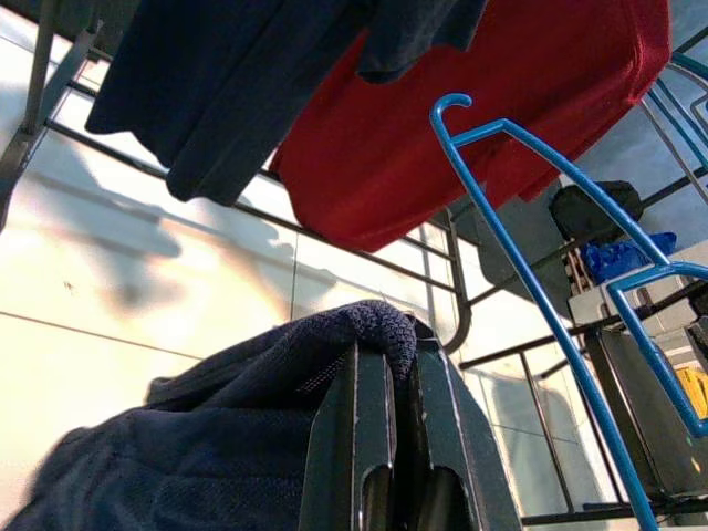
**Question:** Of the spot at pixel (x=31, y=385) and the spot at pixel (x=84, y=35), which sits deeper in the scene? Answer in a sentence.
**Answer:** From the camera's viewpoint, the farther of the spot at pixel (x=31, y=385) and the spot at pixel (x=84, y=35) is the spot at pixel (x=84, y=35).

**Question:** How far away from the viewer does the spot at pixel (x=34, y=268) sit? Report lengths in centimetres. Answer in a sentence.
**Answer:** The spot at pixel (x=34, y=268) lies at roughly 72 cm from the camera.

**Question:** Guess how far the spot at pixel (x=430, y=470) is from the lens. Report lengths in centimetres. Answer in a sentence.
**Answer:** The z-distance from the camera to the spot at pixel (x=430, y=470) is 7 cm.

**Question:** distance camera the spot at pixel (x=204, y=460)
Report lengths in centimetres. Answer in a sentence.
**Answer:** The photo places the spot at pixel (x=204, y=460) at a depth of 11 cm.

